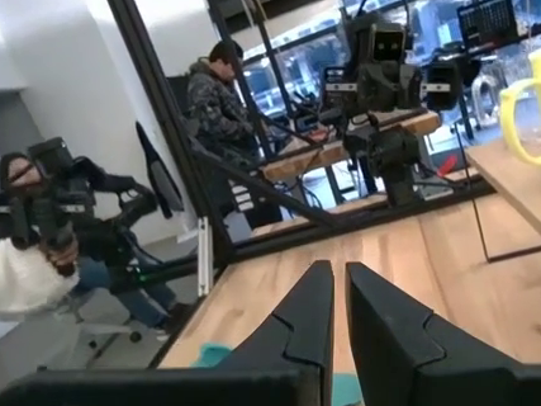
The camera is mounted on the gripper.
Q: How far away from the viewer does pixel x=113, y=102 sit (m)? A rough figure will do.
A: 4.3
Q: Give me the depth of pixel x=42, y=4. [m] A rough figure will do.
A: 4.2
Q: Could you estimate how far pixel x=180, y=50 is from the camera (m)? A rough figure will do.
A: 4.2
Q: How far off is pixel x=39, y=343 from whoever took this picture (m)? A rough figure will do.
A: 3.1
